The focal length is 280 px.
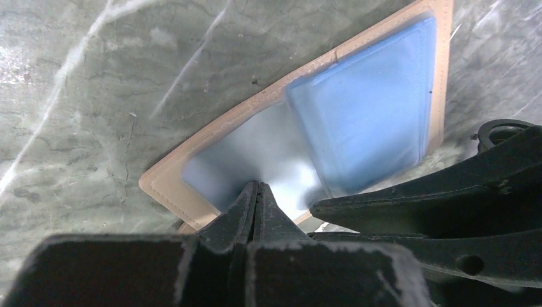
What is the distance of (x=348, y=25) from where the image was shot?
0.12 metres

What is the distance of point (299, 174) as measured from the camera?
0.532ft

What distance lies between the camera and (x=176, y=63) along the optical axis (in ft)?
0.33

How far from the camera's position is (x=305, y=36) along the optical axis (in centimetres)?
11.5

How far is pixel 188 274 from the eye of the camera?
0.03 m

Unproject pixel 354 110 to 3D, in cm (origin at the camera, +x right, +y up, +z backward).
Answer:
(4.6, 2.4, -15.0)

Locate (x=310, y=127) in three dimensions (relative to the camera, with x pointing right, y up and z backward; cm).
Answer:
(2.1, 1.4, -14.4)

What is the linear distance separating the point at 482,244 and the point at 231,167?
0.374ft

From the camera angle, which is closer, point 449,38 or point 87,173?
point 87,173

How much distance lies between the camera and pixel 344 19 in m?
0.12

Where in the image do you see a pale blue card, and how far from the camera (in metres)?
[364, 115], 0.155 metres

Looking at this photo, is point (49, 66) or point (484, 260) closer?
point (49, 66)

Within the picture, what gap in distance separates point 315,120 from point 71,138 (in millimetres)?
106

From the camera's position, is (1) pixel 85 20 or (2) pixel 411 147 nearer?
(1) pixel 85 20

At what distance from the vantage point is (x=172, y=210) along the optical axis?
0.14m

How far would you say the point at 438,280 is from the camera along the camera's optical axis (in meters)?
0.14

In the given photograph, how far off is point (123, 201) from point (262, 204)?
65mm

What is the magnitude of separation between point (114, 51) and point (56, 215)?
0.246 feet

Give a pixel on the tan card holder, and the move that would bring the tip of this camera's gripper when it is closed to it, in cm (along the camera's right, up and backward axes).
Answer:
(160, 185), offset (-4.4, 0.4, 2.4)
